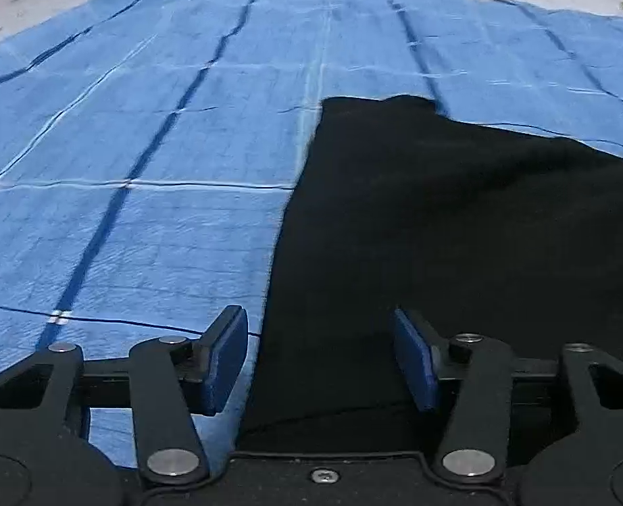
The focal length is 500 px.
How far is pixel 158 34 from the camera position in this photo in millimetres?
548

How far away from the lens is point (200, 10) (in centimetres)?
61.1

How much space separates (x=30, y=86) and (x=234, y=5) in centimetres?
31.6

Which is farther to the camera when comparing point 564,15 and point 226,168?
point 564,15

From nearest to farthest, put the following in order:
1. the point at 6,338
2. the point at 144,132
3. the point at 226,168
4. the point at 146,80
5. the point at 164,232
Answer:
the point at 6,338, the point at 164,232, the point at 226,168, the point at 144,132, the point at 146,80

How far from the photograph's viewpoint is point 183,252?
0.248m

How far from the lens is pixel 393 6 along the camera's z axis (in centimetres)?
64.1

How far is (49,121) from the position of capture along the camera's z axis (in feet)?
1.208

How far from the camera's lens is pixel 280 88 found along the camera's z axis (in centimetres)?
41.5

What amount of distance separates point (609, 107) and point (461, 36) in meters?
0.209

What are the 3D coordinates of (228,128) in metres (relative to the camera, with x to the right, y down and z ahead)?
(-0.060, -0.090, 0.355)

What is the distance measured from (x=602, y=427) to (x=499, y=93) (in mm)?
415

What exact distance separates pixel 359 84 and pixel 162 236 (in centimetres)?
24.7

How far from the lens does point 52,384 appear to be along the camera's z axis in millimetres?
81

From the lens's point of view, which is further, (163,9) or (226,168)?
(163,9)

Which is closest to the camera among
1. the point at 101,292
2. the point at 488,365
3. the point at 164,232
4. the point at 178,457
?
the point at 178,457

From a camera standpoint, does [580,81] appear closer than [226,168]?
No

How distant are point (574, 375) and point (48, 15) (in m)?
0.944

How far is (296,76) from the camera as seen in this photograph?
1.436 ft

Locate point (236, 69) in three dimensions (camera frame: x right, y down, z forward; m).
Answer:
(-0.072, -0.173, 0.453)

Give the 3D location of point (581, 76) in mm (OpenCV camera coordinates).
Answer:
(299, -189, 477)

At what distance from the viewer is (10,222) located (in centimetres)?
26.3

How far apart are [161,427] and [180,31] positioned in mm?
579
